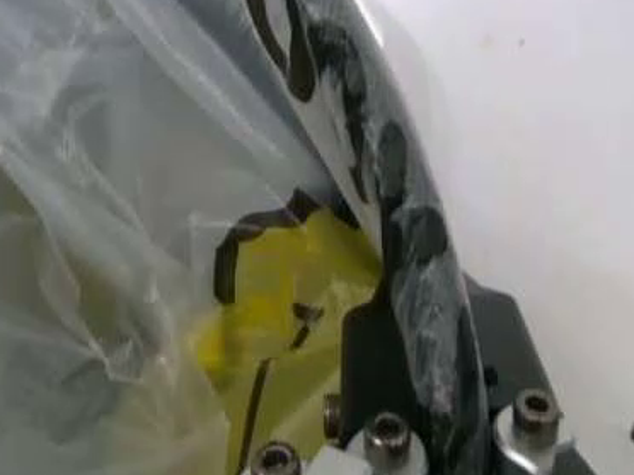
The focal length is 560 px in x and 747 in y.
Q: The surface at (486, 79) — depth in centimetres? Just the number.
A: 31.7
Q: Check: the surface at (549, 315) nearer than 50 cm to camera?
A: yep
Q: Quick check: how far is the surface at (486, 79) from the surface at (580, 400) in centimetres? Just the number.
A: 17.7
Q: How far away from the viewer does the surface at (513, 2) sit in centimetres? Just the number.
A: 30.4
